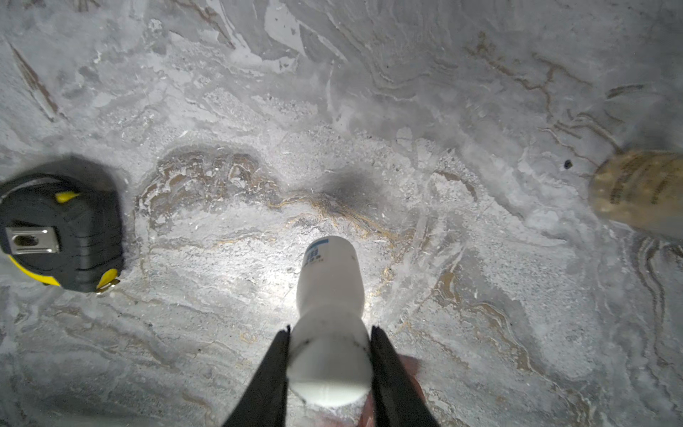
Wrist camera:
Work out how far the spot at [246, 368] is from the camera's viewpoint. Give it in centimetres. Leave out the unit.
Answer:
22
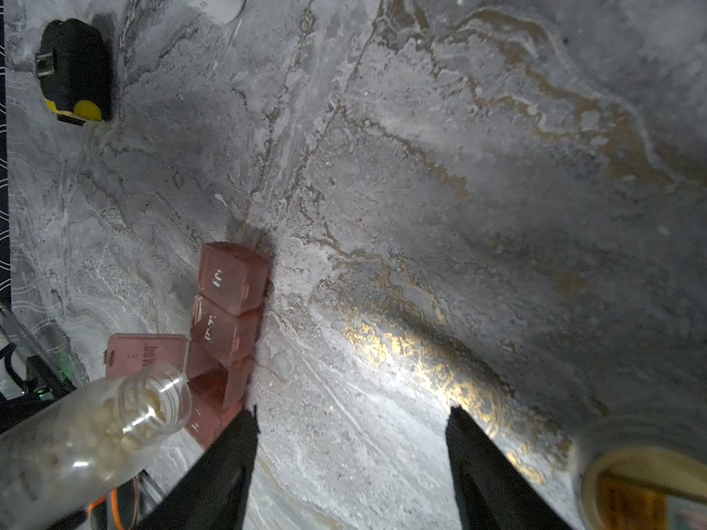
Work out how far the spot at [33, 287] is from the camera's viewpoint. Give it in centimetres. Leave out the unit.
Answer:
41
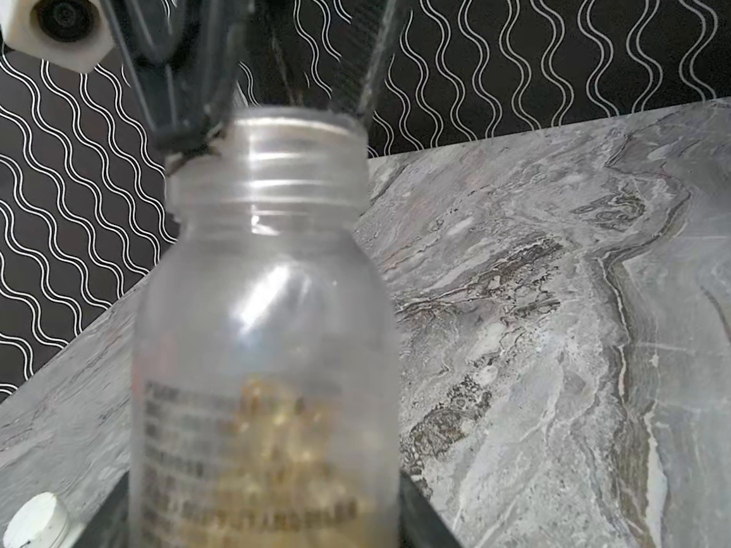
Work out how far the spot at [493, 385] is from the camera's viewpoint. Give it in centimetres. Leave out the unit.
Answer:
30
